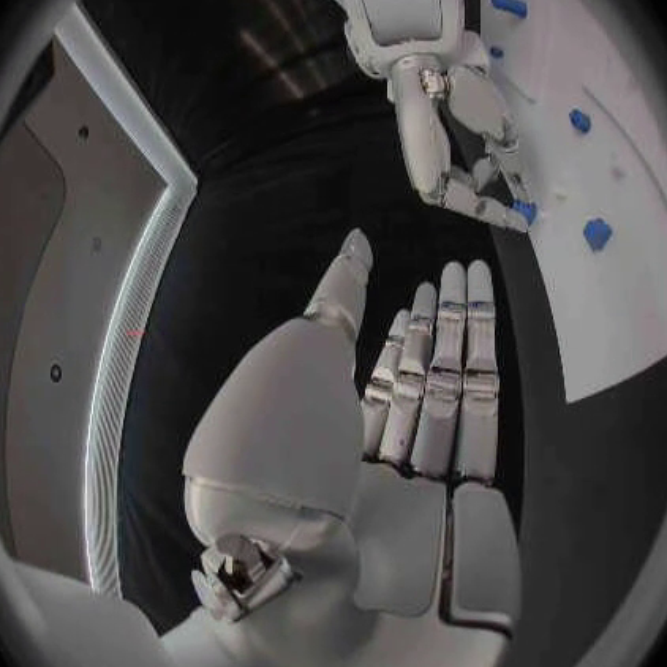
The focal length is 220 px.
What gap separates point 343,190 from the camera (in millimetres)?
880

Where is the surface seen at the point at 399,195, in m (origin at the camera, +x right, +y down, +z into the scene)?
(0.268, -0.454, 0.795)

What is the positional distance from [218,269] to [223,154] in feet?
2.71

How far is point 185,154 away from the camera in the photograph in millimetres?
1135

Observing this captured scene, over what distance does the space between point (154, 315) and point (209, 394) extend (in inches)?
27.64

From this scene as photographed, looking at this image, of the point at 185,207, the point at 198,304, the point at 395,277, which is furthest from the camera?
the point at 185,207

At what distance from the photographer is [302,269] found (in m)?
0.81

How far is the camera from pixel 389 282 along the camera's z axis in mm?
698

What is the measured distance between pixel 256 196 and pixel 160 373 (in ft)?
2.97

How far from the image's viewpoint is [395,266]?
2.325ft

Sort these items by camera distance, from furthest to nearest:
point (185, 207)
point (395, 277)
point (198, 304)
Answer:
point (185, 207) > point (198, 304) > point (395, 277)

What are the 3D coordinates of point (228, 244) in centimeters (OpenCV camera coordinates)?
(-53.4, -36.6, 99.0)

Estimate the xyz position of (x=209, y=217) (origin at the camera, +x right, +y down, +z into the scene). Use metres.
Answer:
(-0.765, -0.578, 1.134)

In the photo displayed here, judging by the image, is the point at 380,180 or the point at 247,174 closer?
the point at 380,180

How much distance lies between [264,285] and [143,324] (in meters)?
0.92

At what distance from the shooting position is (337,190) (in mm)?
891

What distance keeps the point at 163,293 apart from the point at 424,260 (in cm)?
139.4

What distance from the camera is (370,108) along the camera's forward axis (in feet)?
3.29

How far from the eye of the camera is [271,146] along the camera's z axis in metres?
1.20

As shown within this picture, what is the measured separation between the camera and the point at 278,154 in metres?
1.13

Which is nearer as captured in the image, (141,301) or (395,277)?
(395,277)

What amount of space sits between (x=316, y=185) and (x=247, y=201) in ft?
1.36

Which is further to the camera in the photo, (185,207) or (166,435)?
(185,207)
